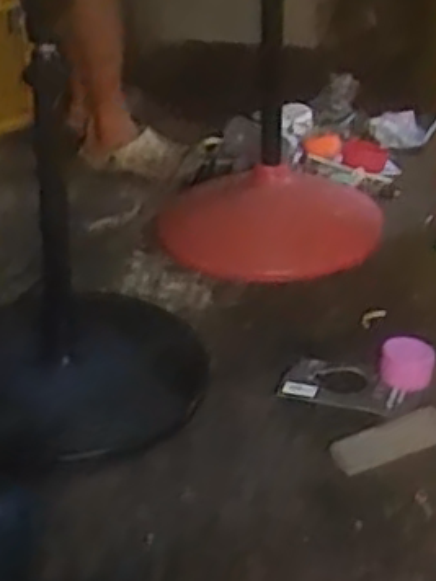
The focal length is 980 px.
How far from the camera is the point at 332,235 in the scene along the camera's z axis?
1.527m

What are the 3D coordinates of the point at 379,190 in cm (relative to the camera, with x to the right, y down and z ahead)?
(31.1, -19.3, 186.8)

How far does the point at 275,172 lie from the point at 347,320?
13.63 inches

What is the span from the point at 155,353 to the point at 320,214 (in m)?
0.408

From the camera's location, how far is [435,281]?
1550 mm

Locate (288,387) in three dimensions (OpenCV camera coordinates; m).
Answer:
(0.093, 0.129, 1.293)

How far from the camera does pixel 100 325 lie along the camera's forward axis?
133.4 cm

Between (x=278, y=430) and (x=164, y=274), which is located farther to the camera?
(x=164, y=274)

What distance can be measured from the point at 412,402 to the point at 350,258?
331 mm

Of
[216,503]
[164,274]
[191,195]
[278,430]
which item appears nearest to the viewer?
[216,503]

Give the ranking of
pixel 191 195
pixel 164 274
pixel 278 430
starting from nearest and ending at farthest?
1. pixel 278 430
2. pixel 164 274
3. pixel 191 195

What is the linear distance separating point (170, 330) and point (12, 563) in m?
0.534

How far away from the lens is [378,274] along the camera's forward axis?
1568 mm

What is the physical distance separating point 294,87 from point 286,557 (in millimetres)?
1405

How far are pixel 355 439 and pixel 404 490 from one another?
0.331 ft

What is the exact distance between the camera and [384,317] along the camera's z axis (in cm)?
146.3

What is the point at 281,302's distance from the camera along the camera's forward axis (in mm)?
1496

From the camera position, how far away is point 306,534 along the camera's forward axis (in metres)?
1.074

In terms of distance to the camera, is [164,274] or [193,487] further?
[164,274]

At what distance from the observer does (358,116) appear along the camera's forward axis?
6.663ft

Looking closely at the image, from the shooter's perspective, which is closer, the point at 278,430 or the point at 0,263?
the point at 278,430

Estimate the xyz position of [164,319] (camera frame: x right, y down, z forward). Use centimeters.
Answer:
(-7.5, 4.0, 138.6)

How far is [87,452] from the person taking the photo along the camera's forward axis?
121.5 cm
